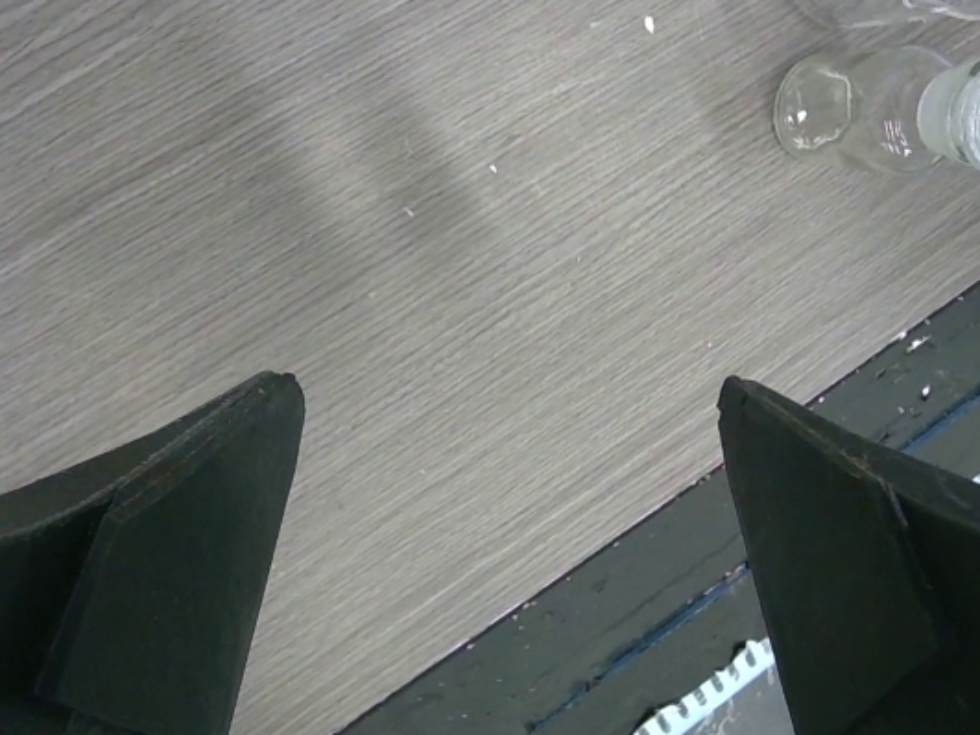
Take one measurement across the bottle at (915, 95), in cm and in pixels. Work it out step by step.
Actual size ≈ 4.2 cm
Endpoints: (914, 171), (916, 47)
Size in pixels = √((916 - 914)² + (171 - 47)²) = 124 px
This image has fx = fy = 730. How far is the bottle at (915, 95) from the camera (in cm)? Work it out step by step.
Distance = focal length × actual size / size in pixels = 730 × 4.2 / 124 = 24.7 cm
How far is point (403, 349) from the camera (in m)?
0.271
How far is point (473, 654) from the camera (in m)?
0.316
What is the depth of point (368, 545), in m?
0.286
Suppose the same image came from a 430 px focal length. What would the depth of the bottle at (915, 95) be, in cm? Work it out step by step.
Distance = focal length × actual size / size in pixels = 430 × 4.2 / 124 = 14.6 cm
